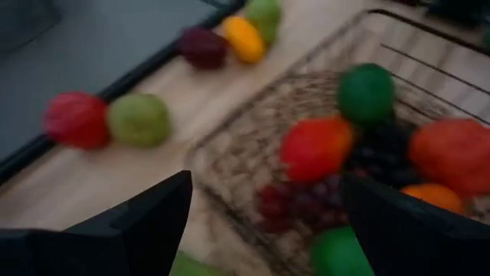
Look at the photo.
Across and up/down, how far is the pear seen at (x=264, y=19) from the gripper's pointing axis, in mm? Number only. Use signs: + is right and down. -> [19, -106]
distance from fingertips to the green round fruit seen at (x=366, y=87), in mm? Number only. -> 220
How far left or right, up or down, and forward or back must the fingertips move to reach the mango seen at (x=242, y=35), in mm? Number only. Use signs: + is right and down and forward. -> [-19, -78, 351]
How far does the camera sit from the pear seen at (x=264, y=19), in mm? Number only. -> 427
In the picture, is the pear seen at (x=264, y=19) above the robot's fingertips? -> yes
